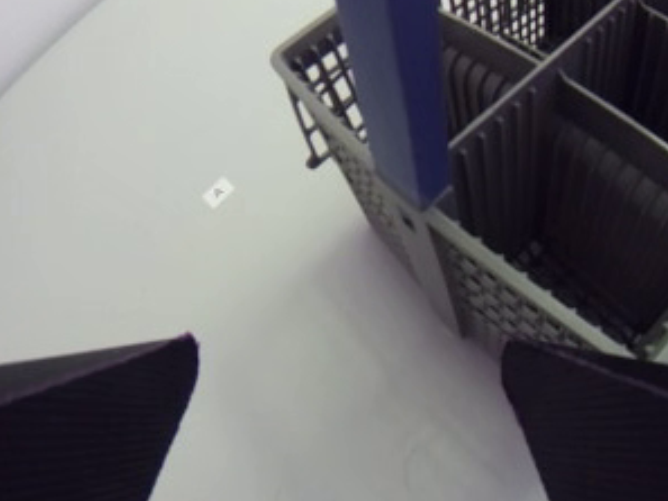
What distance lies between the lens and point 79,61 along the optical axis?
0.440m

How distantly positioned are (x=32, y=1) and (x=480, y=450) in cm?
59.9

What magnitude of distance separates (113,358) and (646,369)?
84 millimetres

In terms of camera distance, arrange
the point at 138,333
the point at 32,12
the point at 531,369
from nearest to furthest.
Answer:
1. the point at 531,369
2. the point at 138,333
3. the point at 32,12

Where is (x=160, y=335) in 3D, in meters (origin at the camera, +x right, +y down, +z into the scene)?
(-0.096, 0.048, 0.270)

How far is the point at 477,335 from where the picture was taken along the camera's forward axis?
20.0 centimetres

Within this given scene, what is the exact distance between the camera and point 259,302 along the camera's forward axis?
0.260 m

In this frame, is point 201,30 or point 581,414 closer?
point 581,414

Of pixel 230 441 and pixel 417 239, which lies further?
pixel 230 441

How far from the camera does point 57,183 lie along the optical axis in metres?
0.362

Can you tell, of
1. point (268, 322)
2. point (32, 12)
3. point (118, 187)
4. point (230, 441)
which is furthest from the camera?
point (32, 12)

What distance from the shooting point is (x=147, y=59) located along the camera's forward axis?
39.7cm

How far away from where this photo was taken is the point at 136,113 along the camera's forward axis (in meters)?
0.366

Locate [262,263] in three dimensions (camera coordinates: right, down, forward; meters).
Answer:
(-0.038, 0.007, 0.270)

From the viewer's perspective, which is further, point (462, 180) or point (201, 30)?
point (201, 30)

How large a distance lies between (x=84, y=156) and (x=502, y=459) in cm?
35.8

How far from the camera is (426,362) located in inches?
8.71

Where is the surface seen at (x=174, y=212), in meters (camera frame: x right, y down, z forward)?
(-0.100, -0.023, 0.307)

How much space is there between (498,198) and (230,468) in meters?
0.173

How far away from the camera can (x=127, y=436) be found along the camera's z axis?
0.245 ft

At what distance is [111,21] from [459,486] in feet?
1.694

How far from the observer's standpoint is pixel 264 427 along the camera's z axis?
0.755ft

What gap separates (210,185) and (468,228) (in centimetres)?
19.4
